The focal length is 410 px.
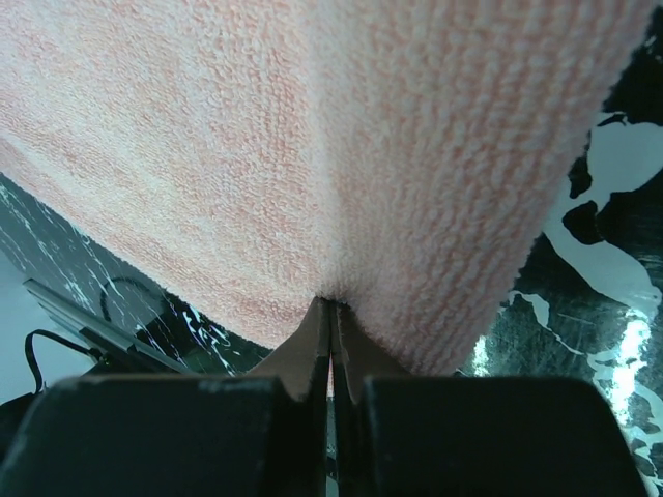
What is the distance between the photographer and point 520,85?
72mm

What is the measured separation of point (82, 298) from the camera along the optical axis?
442 millimetres

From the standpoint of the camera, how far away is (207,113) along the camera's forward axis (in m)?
0.122

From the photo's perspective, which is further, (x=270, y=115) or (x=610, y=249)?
(x=270, y=115)

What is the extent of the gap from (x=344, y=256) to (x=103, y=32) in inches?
4.25

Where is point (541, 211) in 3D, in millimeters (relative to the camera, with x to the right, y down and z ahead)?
(44, -9, 86)

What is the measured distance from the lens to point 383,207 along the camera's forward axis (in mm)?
101

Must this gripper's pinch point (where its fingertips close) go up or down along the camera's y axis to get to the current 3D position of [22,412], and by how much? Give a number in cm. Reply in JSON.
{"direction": "down", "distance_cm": 14.0}

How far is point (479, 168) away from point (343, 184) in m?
0.036

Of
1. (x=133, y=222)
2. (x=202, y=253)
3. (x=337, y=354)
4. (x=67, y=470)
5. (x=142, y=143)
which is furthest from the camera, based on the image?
(x=133, y=222)

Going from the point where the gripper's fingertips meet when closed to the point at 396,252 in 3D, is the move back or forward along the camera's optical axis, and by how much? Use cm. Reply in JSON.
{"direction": "back", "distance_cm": 4.3}

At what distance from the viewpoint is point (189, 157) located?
5.54 inches

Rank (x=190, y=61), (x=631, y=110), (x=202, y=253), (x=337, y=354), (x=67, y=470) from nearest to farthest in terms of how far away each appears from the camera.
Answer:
(x=67, y=470)
(x=631, y=110)
(x=337, y=354)
(x=190, y=61)
(x=202, y=253)

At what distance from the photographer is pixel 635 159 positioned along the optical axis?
0.240ft

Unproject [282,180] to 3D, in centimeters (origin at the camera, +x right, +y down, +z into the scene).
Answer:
(-1.6, -2.1, 12.0)

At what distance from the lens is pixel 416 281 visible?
107 mm

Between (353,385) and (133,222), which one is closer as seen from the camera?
(353,385)

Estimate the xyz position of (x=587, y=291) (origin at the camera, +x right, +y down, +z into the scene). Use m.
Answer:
(0.058, 0.009, 0.093)

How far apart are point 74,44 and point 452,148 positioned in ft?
0.471

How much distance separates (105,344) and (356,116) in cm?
48.8

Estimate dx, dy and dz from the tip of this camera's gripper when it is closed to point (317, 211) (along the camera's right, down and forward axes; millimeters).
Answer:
(-3, -31, -31)

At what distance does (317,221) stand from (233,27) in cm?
5.4

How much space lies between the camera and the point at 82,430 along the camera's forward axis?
0.031m

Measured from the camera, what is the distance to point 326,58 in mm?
89

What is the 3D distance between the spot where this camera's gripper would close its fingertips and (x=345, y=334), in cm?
4.7

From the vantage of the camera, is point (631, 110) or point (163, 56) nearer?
point (631, 110)
